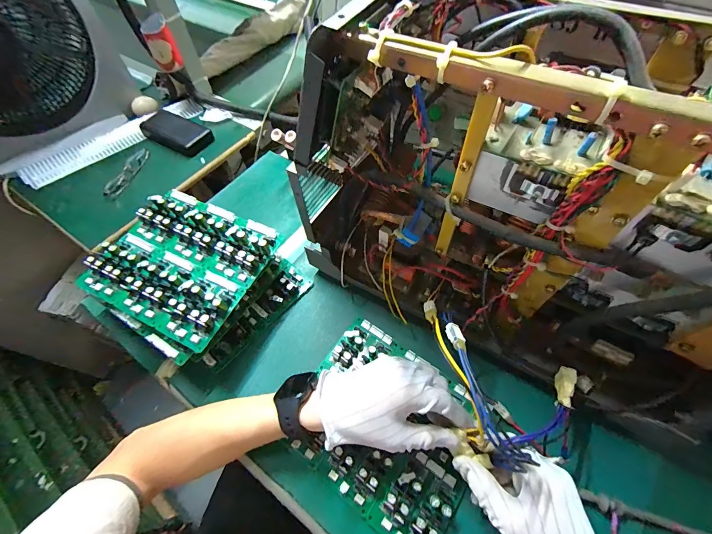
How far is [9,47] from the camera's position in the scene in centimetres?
60.4

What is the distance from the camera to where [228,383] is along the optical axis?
0.43 meters

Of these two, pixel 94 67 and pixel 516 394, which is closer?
pixel 516 394

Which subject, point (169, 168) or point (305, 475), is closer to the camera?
point (305, 475)

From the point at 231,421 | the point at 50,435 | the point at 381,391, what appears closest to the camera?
the point at 381,391

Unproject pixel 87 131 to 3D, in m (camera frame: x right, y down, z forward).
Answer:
(-0.573, -0.288, 0.701)

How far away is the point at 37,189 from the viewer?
0.63 m

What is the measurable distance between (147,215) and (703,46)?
22.70 inches

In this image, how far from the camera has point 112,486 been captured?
32.8cm

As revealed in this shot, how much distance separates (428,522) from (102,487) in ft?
1.07

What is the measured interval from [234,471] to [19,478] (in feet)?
1.54

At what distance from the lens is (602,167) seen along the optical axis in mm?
203

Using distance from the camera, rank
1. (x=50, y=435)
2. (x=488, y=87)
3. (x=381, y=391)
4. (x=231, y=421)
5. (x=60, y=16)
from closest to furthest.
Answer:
1. (x=488, y=87)
2. (x=381, y=391)
3. (x=231, y=421)
4. (x=60, y=16)
5. (x=50, y=435)

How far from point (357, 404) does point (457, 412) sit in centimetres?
9.4

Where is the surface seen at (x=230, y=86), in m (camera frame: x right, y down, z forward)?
(-0.323, -0.464, 0.843)

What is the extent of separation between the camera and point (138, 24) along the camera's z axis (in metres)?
0.64

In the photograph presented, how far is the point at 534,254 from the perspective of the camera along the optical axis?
0.28m

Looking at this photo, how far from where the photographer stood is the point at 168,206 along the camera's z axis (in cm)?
45.2

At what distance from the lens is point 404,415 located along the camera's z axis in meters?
0.30

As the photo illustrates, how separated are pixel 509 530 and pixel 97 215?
744mm

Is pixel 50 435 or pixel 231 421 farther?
pixel 50 435

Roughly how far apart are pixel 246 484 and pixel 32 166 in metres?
0.74

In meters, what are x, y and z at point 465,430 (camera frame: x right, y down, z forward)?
(0.105, 0.156, 0.314)
